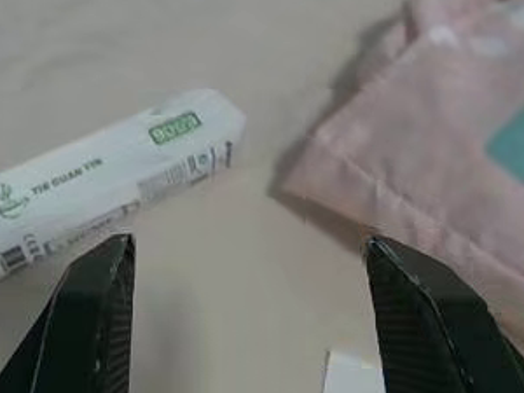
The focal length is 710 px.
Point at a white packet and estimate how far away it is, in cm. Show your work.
Pixel: (25, 215)
Endpoints: (61, 147), (98, 231)
Apparent size = √((98 - 61)² + (231 - 147)²) = 92 px
Actual size ≈ 4.3 cm
Depth = focal length × actual size / apparent size = 710 × 4.3 / 92 = 33.2 cm
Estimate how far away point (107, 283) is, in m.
0.092
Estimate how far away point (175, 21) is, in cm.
41.4
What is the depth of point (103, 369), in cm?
8.0
